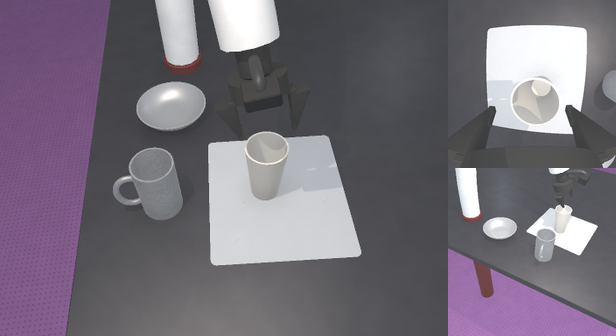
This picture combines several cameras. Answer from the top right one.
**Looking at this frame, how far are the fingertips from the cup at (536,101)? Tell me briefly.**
Around 11.9 centimetres, I'd say.

